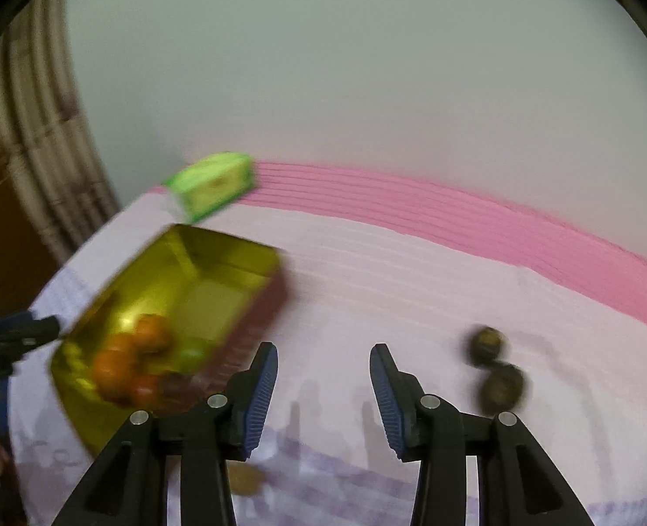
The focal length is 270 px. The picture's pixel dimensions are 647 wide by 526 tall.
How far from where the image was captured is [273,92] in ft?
1.326

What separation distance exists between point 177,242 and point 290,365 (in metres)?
0.213

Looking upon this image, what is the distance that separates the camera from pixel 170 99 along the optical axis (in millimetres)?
489

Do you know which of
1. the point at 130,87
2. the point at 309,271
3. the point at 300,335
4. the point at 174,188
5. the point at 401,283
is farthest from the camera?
the point at 130,87

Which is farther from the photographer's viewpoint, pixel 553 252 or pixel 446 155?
pixel 446 155

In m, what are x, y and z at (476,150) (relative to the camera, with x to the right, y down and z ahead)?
(0.226, -0.172, 0.330)

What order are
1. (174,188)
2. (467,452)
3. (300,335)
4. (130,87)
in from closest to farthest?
(467,452)
(300,335)
(174,188)
(130,87)

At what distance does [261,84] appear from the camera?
1.315 ft

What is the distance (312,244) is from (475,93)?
31.3 cm

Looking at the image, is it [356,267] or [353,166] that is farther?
[353,166]

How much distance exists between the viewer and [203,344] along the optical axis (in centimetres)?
18.6

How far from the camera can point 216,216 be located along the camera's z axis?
388 mm

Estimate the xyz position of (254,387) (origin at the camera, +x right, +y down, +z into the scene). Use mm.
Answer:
(-23, 41, 81)

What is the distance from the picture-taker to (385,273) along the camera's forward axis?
0.268 m

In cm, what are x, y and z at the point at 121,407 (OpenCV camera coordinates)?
(-18.8, 12.9, 17.0)

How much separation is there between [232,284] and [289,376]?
0.123 metres

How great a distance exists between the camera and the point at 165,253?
289 mm

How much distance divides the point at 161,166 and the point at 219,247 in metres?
0.605

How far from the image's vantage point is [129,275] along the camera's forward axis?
24.6 cm

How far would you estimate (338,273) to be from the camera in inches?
10.81

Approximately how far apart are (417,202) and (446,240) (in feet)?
0.289

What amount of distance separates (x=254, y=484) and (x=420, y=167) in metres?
0.443

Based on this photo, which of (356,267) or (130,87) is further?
(130,87)
